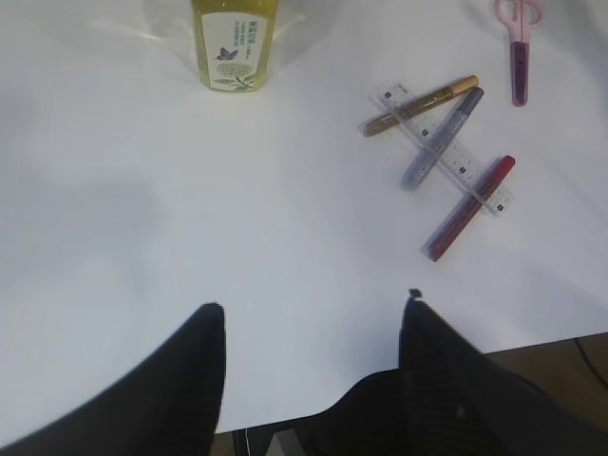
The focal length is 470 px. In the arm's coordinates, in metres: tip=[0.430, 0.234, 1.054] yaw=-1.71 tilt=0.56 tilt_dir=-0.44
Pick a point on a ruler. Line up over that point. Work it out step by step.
Ruler: at (443, 147)
Going straight down, the gripper lands at: (247, 303)
Error right in the picture ≈ 0.180 m
Error up in the picture ≈ 0.146 m
Picture right, in the arm's axes = (cos(yaw), sin(yaw)) = (cos(-1.71), sin(-1.71)) = (-0.139, -0.990)
Picture up, in the arm's axes = (-sin(yaw), cos(yaw)) = (0.990, -0.139)
Move = error right * picture right + error up * picture up = 0.180 * (-0.139, -0.990) + 0.146 * (0.990, -0.139) = (0.120, -0.198) m
New position = tip + move = (0.430, 0.234) + (0.120, -0.198) = (0.550, 0.036) m
Distance to move = sqrt(0.120^2 + (-0.198)^2) = 0.232 m
Lined up to begin with (within 0.02 m)? 0.232 >= 0.02, so no
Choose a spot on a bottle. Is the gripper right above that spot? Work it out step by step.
Bottle: at (234, 43)
Going straight down, the gripper lands at: (247, 303)
Error right in the picture ≈ -0.020 m
Error up in the picture ≈ 0.187 m
Picture right, in the arm's axes = (cos(yaw), sin(yaw)) = (cos(-1.71), sin(-1.71)) = (-0.139, -0.990)
Picture up, in the arm's axes = (-sin(yaw), cos(yaw)) = (0.990, -0.139)
Move = error right * picture right + error up * picture up = -0.020 * (-0.139, -0.990) + 0.187 * (0.990, -0.139) = (0.188, -0.006) m
New position = tip + move = (0.430, 0.234) + (0.188, -0.006) = (0.618, 0.228) m
Distance to move = sqrt(0.188^2 + (-0.006)^2) = 0.188 m
Lined up (within 0.02 m)? 0.188 >= 0.02, so no
